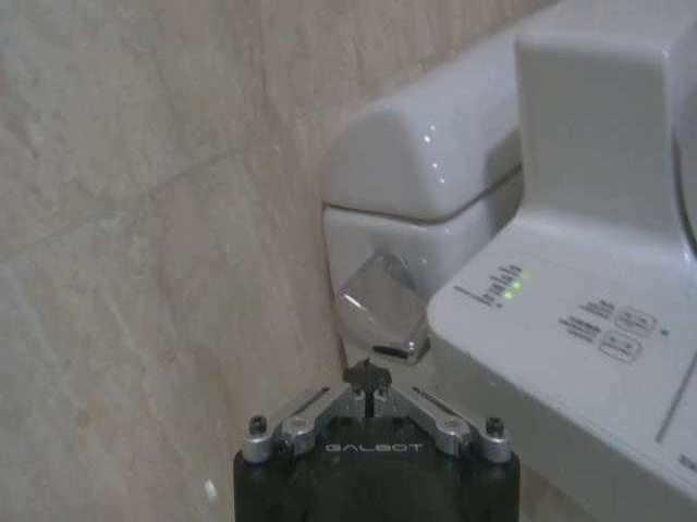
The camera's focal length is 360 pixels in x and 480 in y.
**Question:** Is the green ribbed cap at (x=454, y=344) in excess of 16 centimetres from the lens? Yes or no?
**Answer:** No green ribbed cap in view, so I can't say.

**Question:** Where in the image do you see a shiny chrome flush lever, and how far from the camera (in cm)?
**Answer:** (x=380, y=311), 25 centimetres

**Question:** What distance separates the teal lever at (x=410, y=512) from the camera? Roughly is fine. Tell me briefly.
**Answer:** This photo doesn't show any teal lever.

